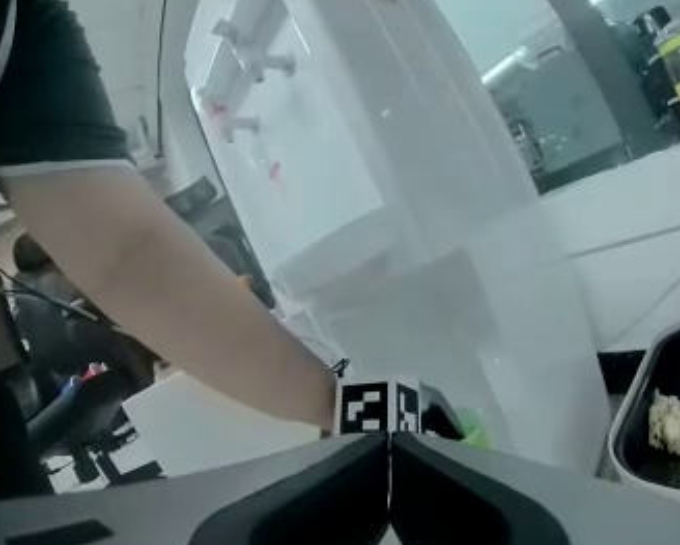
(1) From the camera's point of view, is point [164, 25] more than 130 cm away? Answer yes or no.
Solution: Yes.
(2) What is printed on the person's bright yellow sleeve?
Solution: The sleeve is dark, not bright yellow.
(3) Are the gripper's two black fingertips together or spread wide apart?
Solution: Together.
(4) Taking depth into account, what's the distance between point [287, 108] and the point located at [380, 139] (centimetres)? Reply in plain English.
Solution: It comes to 16.9 cm.
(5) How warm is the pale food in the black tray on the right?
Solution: The photo can't show how warm it is.
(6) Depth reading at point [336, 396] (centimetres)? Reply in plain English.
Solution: 28.5 cm or so.
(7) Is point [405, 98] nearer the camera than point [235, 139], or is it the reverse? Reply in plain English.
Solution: Point [405, 98] is closer to the camera.
